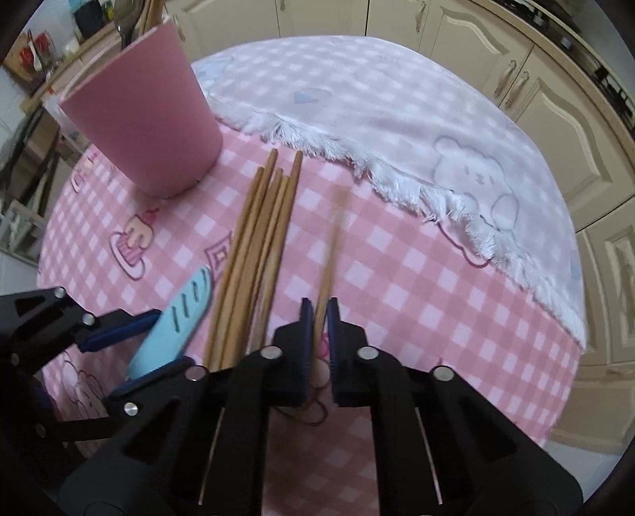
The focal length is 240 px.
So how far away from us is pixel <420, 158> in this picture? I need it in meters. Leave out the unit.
0.153
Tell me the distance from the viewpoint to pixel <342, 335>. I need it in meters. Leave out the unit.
0.091
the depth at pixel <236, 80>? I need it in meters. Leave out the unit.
0.192
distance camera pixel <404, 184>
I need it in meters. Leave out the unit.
0.144
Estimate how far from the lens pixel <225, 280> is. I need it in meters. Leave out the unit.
0.131
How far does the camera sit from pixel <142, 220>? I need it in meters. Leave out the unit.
0.148
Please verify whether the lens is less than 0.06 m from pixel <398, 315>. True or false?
false
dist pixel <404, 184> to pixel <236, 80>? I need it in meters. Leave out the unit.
0.188
